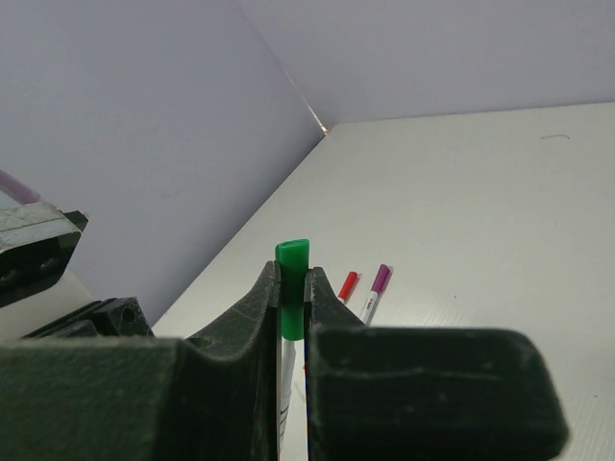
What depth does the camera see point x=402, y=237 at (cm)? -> 52.0 cm.
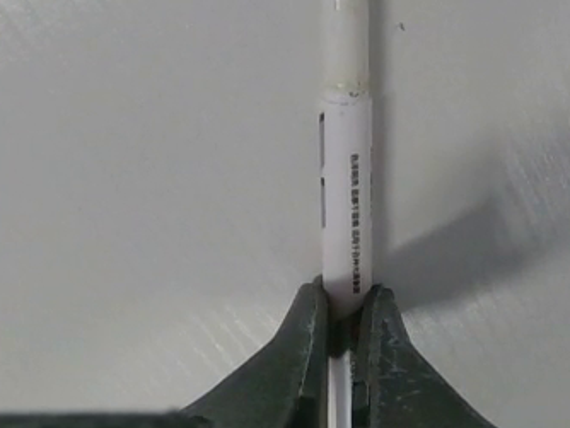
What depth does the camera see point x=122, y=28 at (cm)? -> 12.9 cm.
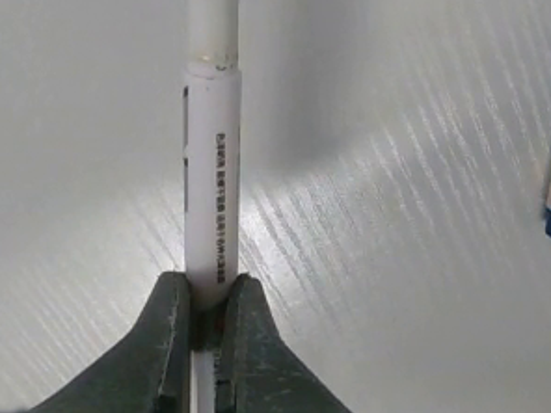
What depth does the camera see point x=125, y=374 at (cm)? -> 9.2 cm.
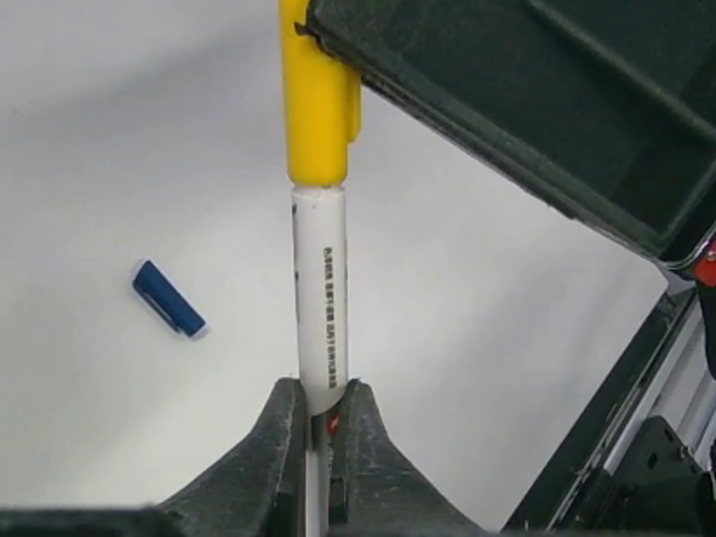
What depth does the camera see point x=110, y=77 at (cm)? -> 37.7 cm.
